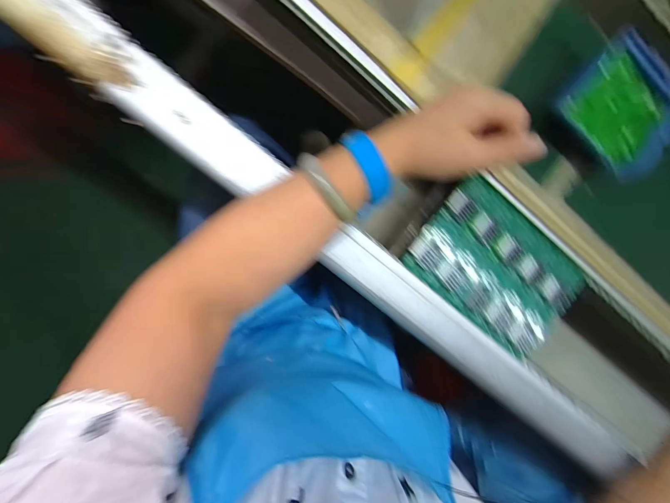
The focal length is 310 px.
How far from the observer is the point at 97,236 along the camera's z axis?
1.181m

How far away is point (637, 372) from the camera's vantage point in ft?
1.513

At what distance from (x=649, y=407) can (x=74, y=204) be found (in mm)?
1644

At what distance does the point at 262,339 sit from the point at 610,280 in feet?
1.416

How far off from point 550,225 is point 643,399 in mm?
398

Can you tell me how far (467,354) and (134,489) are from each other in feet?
0.990

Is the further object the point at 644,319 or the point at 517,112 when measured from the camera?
the point at 644,319

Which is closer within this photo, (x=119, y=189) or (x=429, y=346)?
(x=429, y=346)

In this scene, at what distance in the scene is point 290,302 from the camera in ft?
1.591

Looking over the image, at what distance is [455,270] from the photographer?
13.38 inches

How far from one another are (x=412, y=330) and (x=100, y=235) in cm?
129.8

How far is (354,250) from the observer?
0.315 metres

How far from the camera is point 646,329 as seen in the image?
1.208 feet

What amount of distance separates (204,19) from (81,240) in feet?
2.991

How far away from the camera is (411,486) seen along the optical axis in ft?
0.786

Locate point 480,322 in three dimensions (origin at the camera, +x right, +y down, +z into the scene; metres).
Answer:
(0.160, 0.079, 0.346)

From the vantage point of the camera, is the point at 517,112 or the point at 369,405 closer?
the point at 517,112

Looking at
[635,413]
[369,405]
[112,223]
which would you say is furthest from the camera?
[112,223]

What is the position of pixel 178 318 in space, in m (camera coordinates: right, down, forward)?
(-0.115, 0.049, 0.229)

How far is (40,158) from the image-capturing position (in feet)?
3.502

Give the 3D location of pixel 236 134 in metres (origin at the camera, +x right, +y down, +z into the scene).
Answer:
(-0.095, -0.112, 0.301)

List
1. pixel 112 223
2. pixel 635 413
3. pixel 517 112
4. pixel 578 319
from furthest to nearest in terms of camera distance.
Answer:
pixel 112 223 → pixel 635 413 → pixel 578 319 → pixel 517 112

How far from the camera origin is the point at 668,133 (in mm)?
329
